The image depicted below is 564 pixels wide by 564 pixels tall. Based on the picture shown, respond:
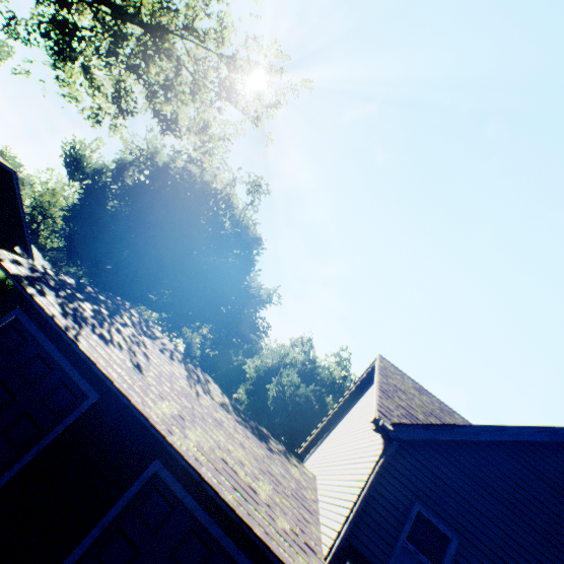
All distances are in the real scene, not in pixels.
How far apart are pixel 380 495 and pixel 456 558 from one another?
1805mm

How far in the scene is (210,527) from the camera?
6802mm

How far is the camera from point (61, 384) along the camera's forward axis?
25.3 feet

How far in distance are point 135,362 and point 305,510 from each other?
5747 millimetres

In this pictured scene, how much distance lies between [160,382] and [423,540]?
14669 millimetres

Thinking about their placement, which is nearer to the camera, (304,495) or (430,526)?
(304,495)

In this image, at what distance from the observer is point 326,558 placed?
6860mm

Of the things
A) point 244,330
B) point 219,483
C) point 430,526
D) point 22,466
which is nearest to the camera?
point 219,483

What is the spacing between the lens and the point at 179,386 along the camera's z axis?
370 inches

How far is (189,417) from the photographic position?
8.00 meters

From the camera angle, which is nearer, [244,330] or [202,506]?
[202,506]

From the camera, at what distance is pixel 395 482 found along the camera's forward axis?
7.74 metres

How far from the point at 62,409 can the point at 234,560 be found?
4.98 m

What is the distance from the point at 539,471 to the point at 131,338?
11.4 metres

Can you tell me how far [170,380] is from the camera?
933 centimetres

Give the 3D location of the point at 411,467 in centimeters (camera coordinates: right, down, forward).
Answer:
(300, 432, 795)

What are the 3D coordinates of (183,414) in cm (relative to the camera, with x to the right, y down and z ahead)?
(-242, 319, 788)

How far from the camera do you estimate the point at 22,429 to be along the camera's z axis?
716 cm

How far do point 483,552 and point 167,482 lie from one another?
6.88 m

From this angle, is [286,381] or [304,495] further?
[286,381]

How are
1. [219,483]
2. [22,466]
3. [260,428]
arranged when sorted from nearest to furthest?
[219,483] < [22,466] < [260,428]

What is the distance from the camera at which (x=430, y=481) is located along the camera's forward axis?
7.86 meters

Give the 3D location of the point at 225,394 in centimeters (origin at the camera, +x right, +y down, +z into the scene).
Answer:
(-225, 436, 1280)
